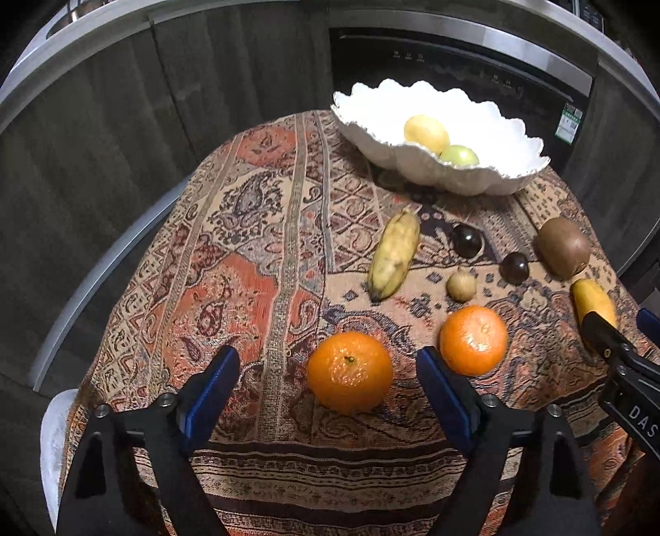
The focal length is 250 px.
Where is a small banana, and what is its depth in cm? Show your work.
Location: (393, 254)
Edge pixels: (375, 250), (410, 263)
Apparent span = √((410 − 375)² + (263 − 250)²) = 37 px
Actual span ≈ 2.8 cm
Depth = focal length × actual span / apparent span = 250 × 2.8 / 37 = 18.9 cm
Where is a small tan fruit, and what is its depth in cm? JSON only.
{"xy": [461, 284], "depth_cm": 16.6}
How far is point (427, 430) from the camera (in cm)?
12.7
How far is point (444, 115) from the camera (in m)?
0.315
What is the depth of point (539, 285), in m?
0.175
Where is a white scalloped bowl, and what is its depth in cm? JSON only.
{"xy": [487, 181], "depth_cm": 18.1}
